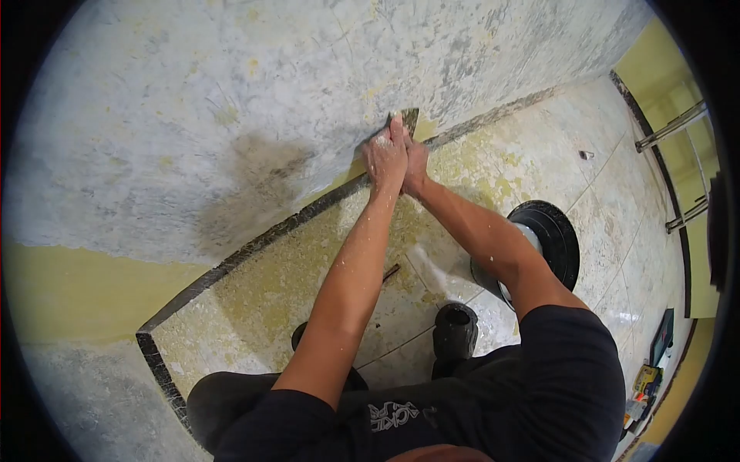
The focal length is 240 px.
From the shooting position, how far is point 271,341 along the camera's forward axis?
607 mm

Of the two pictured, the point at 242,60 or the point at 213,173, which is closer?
the point at 242,60

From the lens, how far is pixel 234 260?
59.3cm

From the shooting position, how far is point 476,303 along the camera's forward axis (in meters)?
0.580

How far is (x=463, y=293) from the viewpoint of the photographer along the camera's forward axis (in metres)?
0.590

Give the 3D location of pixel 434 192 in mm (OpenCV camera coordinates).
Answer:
(117, -67, 381)

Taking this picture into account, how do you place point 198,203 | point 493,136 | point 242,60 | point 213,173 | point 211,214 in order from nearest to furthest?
point 242,60 < point 213,173 < point 198,203 < point 211,214 < point 493,136

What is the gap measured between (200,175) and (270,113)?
0.126 metres

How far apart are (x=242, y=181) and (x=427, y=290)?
1.651 ft

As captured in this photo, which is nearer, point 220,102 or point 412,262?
point 220,102

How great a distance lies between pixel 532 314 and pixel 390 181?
0.926 feet

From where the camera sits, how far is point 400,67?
0.263m

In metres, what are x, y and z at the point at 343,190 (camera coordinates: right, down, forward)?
(-0.055, -0.103, 0.585)

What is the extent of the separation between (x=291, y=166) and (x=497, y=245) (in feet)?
1.119

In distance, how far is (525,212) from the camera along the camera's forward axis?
0.447 m

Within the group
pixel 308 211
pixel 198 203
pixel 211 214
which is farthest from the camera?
pixel 308 211

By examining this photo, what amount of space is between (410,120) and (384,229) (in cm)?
20.9

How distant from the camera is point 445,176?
0.638 m

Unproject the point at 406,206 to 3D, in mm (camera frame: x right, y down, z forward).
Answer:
(112, -68, 632)

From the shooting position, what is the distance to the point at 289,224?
59.0cm

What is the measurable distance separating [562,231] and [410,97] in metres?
0.433

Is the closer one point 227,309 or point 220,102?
point 220,102

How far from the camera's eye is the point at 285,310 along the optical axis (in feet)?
2.014
